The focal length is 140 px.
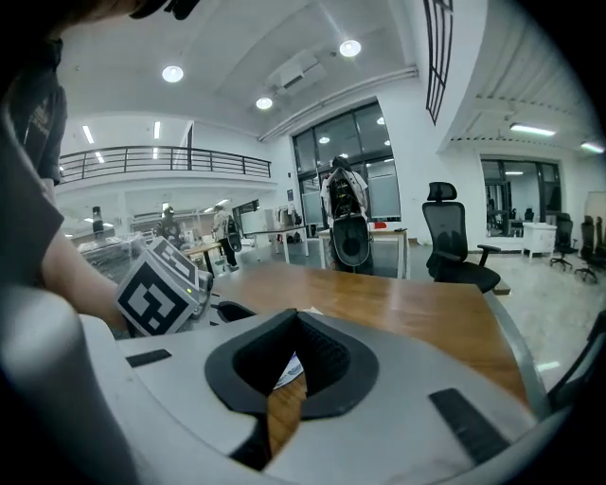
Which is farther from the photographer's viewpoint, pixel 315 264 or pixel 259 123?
pixel 259 123

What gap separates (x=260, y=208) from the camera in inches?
236.72

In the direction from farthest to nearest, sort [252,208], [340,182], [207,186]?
[252,208], [207,186], [340,182]

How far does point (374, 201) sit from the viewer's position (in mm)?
3588

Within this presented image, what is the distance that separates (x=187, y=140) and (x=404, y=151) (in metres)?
6.226

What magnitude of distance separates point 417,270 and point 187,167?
5916 mm

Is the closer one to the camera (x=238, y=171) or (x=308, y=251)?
(x=308, y=251)

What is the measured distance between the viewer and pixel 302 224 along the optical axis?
4.956 meters

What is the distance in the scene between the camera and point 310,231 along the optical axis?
5.094 meters

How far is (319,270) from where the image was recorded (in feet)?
2.119

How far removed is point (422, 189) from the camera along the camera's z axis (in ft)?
8.635

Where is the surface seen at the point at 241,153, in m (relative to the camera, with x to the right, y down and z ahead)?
(-1.954, -3.046, 4.326)

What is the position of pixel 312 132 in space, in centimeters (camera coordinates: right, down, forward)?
(47.1, -361.2, 403.8)

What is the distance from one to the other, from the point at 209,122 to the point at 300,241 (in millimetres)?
5058

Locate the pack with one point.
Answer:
(292,368)

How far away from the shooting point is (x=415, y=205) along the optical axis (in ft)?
9.263

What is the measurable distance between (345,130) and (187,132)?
4.932 meters

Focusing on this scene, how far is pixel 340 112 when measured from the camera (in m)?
3.234
